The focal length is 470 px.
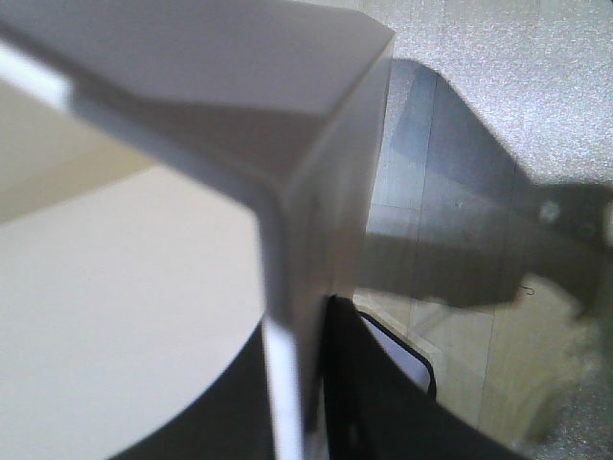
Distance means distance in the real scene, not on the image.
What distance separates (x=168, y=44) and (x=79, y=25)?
18 mm

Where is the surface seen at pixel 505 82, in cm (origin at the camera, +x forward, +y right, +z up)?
(63.5, 25.9, 17.5)

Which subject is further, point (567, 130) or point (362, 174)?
point (567, 130)

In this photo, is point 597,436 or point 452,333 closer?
point 597,436

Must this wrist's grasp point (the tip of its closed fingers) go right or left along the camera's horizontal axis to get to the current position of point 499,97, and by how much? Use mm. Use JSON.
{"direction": "right", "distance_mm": 254}

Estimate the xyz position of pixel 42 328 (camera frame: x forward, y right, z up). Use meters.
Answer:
(0.264, -0.147, -0.063)

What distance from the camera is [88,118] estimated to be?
71 mm

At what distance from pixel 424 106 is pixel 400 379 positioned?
66.1 centimetres

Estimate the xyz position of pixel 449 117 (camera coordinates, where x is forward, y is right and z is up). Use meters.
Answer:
(0.679, 0.200, 0.138)

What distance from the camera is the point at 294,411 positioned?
9.9 cm

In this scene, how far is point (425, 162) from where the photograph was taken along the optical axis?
0.709 m

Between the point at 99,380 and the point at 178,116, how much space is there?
0.222 metres

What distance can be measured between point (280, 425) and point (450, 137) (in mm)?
664

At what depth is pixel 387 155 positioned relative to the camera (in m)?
0.735

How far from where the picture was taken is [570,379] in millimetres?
646

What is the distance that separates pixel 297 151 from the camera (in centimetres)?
8.1

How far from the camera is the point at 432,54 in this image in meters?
0.672

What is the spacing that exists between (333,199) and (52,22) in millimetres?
71

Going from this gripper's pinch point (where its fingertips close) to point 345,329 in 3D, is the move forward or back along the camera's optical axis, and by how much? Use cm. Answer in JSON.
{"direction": "back", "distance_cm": 2.3}

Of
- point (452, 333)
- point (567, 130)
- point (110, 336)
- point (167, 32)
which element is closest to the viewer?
point (167, 32)

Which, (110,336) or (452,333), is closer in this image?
(110,336)

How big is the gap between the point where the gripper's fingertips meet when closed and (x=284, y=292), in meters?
0.038

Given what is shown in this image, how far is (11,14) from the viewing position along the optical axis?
0.267 ft

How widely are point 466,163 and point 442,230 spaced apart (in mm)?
104

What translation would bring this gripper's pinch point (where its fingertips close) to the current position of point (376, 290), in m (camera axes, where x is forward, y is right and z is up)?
(0.671, 0.113, -0.097)

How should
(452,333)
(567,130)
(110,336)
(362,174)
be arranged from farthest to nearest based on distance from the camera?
1. (452,333)
2. (567,130)
3. (110,336)
4. (362,174)

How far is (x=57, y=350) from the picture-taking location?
257mm
